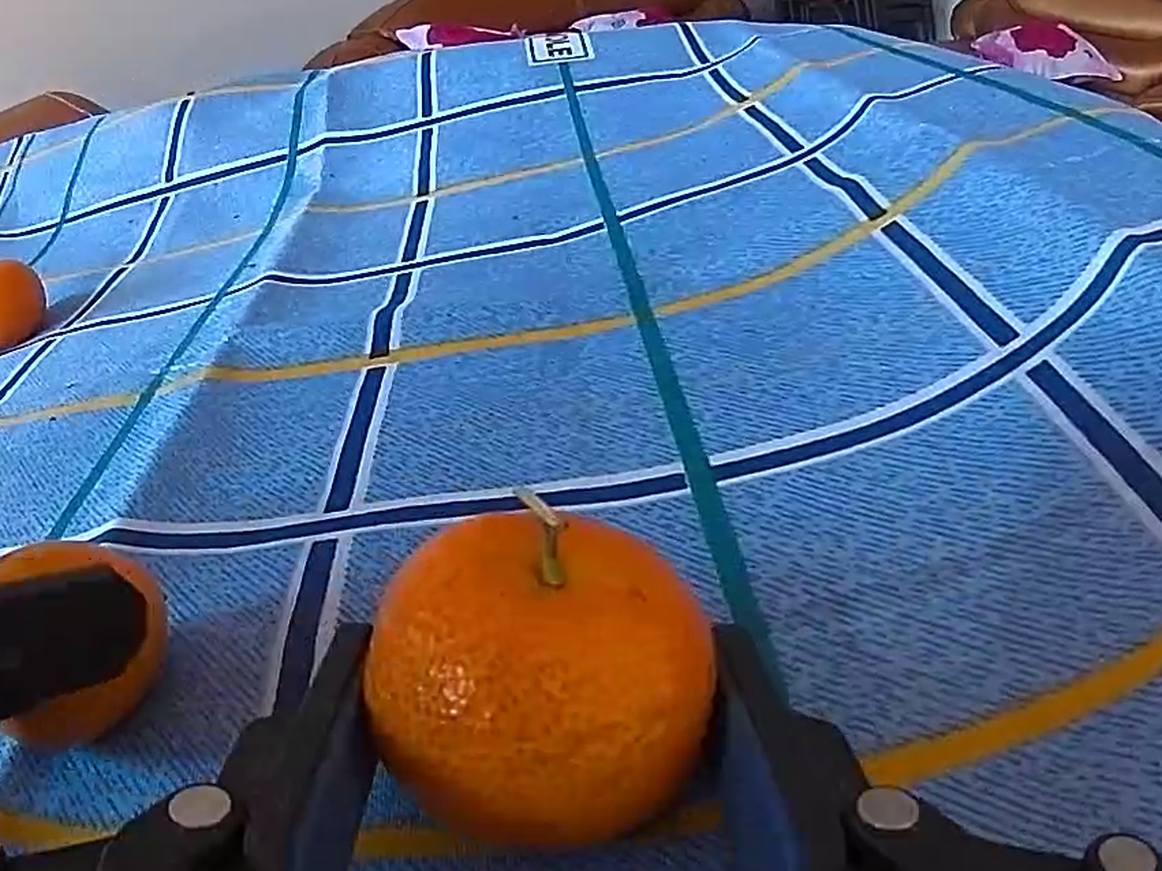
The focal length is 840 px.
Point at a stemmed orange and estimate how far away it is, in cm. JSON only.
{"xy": [544, 681], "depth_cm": 9.0}
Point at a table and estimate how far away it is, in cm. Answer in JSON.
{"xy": [937, 378], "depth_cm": 16.9}
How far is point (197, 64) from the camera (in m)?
2.443
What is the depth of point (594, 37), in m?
0.449
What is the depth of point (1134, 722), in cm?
9.2
